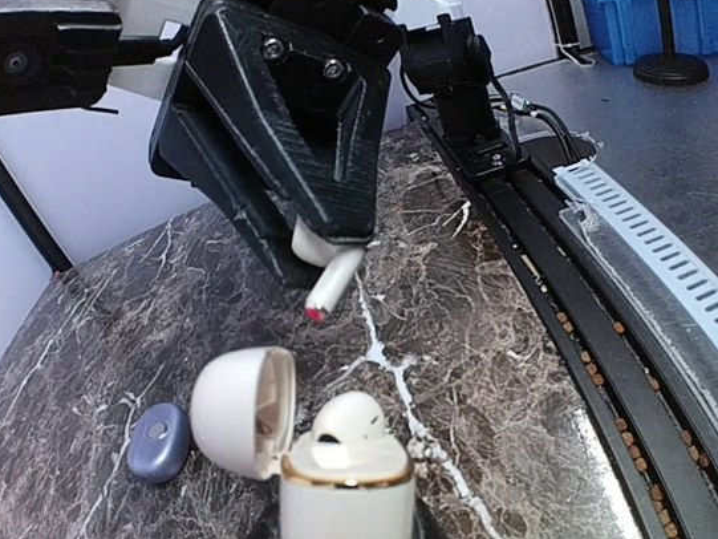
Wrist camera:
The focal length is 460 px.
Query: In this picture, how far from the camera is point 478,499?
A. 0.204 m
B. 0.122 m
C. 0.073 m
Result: A.
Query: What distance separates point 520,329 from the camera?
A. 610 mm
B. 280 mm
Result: B.
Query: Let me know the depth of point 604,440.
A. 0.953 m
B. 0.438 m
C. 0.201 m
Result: C.
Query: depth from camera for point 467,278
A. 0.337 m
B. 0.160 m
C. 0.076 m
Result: A.
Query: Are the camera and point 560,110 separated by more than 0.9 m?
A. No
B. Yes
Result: A.
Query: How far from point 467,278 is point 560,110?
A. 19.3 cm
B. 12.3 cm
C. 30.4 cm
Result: C.
